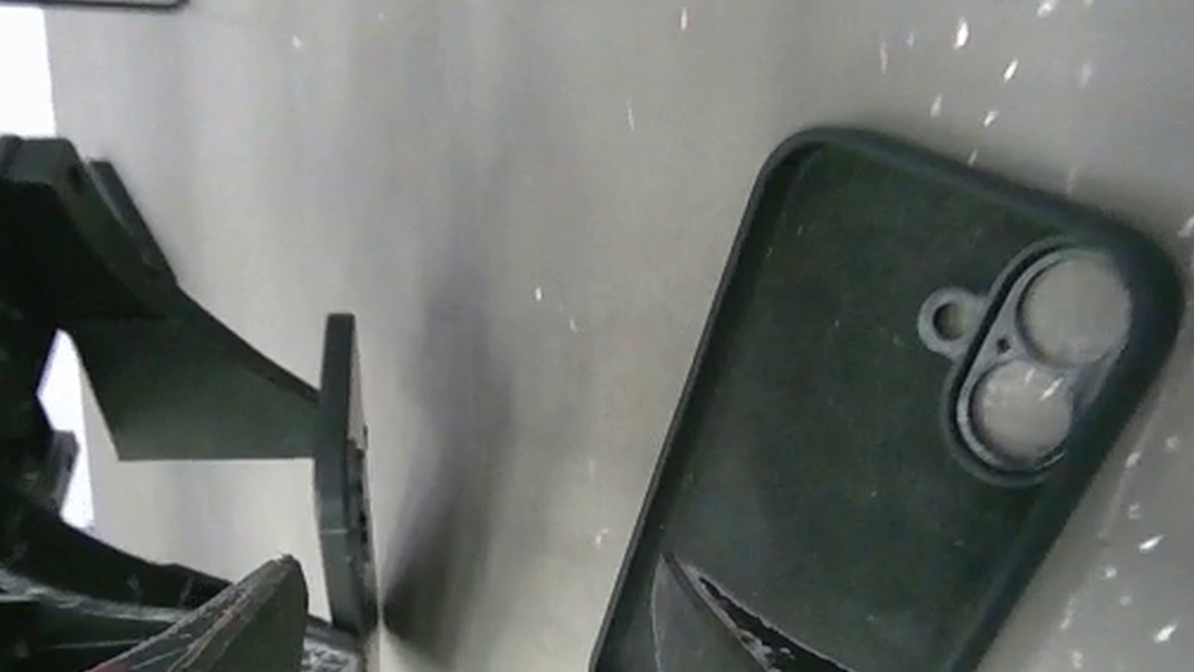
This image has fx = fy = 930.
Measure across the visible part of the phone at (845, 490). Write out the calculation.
True size ≈ 7.7 cm
Edges: (673, 429), (1040, 559)
Apparent size = √((1040 - 673)² + (559 - 429)²) = 389 px
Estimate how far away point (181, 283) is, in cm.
48.3
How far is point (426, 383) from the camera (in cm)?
30.2
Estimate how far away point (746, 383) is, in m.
0.196
